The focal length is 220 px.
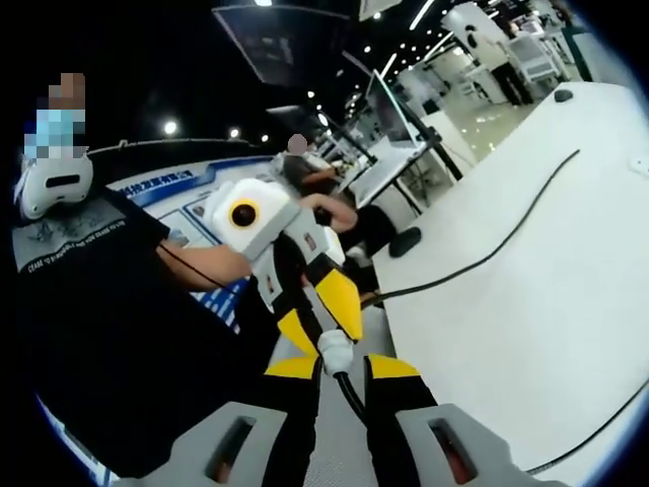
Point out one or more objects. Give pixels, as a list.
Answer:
- cable [352, 394]

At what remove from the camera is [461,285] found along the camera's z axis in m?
0.304

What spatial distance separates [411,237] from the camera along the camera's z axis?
1.632ft

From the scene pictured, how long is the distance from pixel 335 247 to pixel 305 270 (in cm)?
2.9

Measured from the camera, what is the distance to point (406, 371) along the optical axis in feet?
0.259

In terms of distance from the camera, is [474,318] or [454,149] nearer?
[474,318]

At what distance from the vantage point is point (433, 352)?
261 mm

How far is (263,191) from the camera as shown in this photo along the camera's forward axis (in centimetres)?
17.1

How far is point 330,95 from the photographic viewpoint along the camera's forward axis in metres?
4.069

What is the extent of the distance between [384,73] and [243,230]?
590.4 cm

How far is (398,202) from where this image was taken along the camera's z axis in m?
1.759

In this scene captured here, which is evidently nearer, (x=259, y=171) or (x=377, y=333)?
(x=377, y=333)

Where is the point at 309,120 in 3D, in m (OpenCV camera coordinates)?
(-0.172, -0.921, 1.289)

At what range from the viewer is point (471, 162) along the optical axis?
1.637 metres

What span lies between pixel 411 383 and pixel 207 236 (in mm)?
2027

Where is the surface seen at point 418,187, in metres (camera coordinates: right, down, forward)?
(1.049, -0.813, 2.457)

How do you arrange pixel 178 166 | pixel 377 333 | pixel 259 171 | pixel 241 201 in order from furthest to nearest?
pixel 259 171
pixel 178 166
pixel 377 333
pixel 241 201

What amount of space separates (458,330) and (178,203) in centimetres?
220.3
